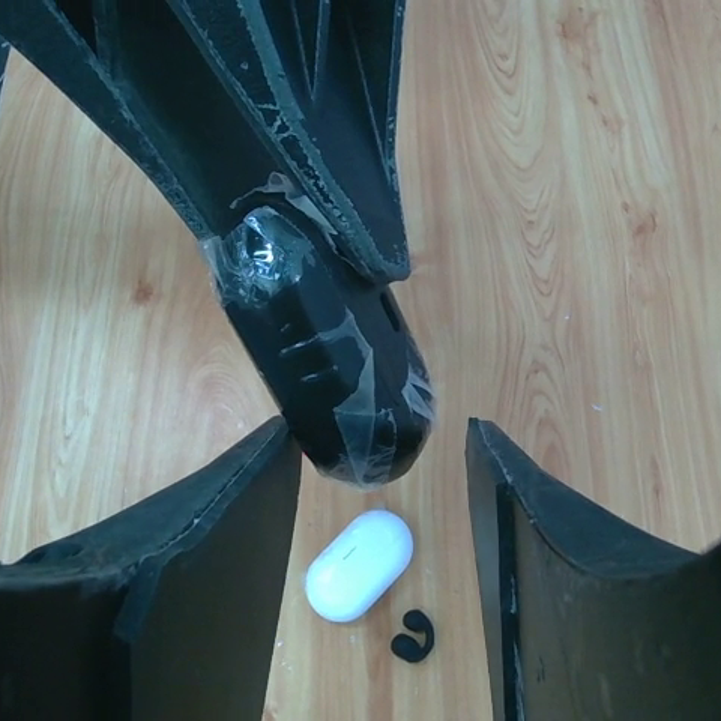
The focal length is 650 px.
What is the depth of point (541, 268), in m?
0.449
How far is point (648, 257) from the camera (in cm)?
46.0
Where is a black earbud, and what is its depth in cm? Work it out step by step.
Position in the image: (409, 649)
Endpoints: (404, 660), (426, 617)
Size in the image = √((426 − 404)² + (660 − 617)²) = 48 px
True size ≈ 2.5 cm
Depth = focal length × true size / size in the image = 650 × 2.5 / 48 = 33.9 cm
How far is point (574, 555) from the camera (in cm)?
7.0
